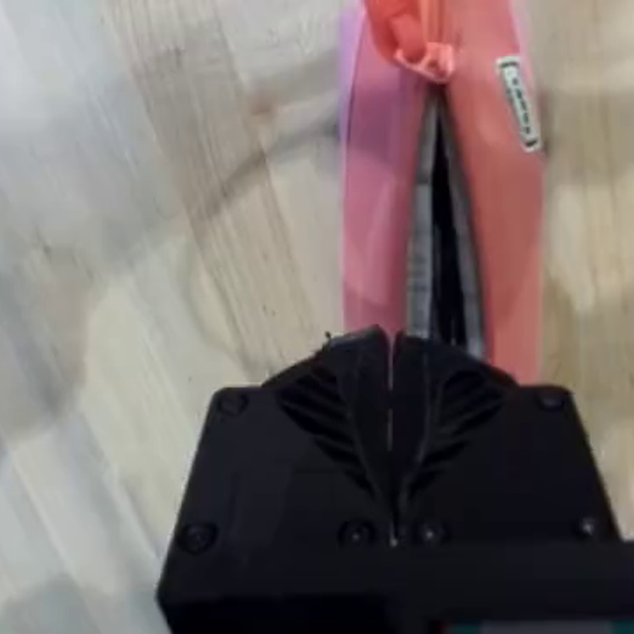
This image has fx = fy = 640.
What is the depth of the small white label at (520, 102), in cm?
24.2
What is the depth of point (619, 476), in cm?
34.9
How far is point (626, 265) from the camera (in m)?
0.312
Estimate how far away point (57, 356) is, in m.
0.338
